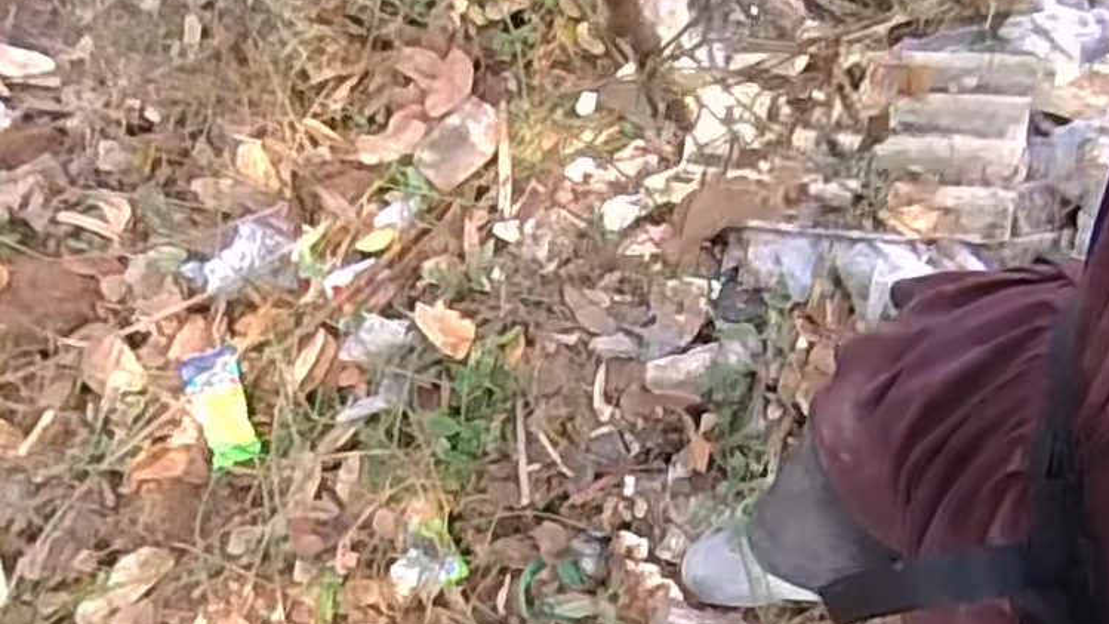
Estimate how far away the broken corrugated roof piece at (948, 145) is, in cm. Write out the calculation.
Endpoints: (965, 47), (967, 242)
True size: about 25.0 cm
Size in the image = sqrt((967 - 965)^2 + (242 - 47)^2) = 195 px
Focal length: about 1000 px
Distance from the camera = focal length * true size / size in the image = 1000 * 25.0 / 195 = 128.2 cm
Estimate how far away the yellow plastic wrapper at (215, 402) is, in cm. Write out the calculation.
Endpoints: (204, 351), (236, 467)
True size: about 16.3 cm
Size in the image = sqrt((236 - 204)^2 + (467 - 351)^2) = 120 px
Distance from the camera = focal length * true size / size in the image = 1000 * 16.3 / 120 = 135.8 cm
